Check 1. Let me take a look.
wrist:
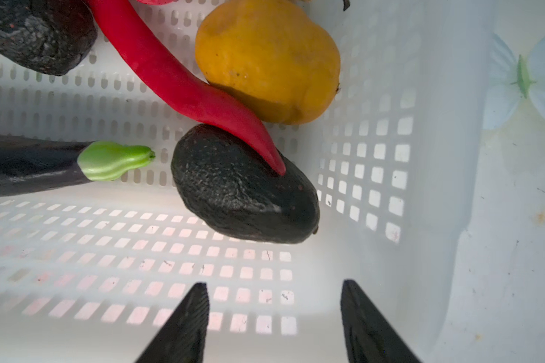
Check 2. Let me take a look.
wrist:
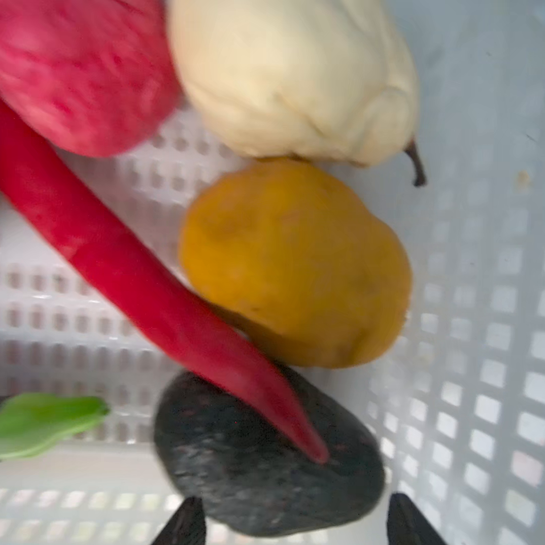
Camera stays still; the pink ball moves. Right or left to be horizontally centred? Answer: Right.
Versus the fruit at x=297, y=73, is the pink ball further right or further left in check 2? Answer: Left.
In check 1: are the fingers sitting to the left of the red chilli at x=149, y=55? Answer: Nope.
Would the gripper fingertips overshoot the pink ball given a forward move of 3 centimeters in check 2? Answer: Nope.
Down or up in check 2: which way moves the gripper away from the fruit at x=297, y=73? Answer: Down.
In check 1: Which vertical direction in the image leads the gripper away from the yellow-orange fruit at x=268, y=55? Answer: Down.
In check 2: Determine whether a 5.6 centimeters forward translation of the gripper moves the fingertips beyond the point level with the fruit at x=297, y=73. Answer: Yep.
